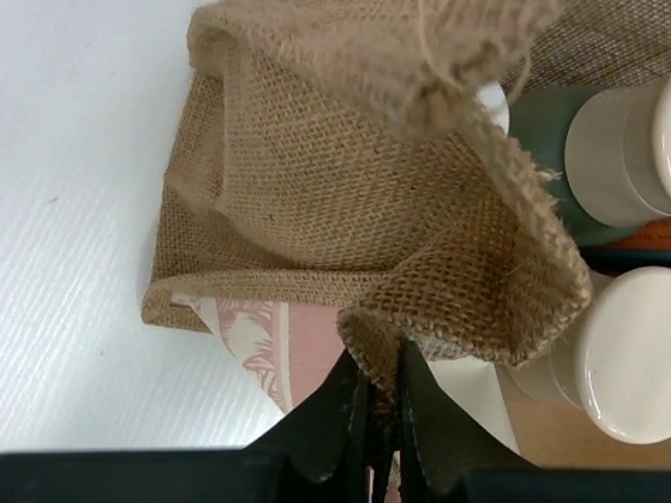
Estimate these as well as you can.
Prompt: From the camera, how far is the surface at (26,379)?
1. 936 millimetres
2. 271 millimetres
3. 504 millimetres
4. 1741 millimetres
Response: 2

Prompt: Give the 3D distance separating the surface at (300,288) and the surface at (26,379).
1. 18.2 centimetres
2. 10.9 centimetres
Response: 1

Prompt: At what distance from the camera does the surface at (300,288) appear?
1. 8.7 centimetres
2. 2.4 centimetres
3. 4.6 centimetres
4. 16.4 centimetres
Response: 4

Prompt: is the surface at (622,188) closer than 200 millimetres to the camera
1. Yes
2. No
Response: 1

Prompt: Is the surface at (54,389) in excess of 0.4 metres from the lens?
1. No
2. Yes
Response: 1

